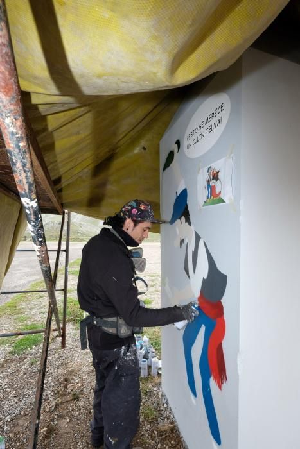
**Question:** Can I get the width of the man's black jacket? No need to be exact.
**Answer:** 0.4 meters

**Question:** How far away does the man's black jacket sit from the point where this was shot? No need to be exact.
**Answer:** 1.9 meters

